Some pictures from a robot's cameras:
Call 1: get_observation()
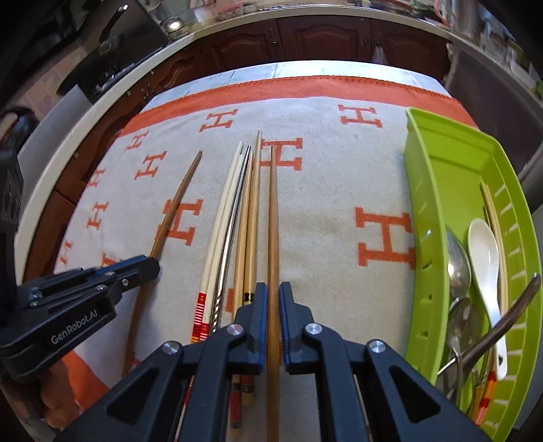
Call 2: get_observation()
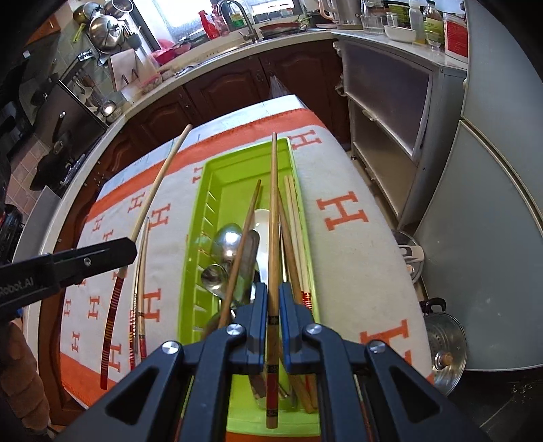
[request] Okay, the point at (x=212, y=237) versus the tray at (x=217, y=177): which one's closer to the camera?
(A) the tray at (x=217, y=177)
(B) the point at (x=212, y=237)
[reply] B
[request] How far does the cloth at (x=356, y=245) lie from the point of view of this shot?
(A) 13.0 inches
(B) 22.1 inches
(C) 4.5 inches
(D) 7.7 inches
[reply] D
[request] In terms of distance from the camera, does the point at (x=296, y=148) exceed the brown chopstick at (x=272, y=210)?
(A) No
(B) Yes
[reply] B
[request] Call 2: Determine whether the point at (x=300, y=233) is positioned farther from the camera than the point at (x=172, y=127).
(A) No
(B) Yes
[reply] A
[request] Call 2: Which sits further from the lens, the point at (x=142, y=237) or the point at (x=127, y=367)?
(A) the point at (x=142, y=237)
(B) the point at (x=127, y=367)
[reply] A
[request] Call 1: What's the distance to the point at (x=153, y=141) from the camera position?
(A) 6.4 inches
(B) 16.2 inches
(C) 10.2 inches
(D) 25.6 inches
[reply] C
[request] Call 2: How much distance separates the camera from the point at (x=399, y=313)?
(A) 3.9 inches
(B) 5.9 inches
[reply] B
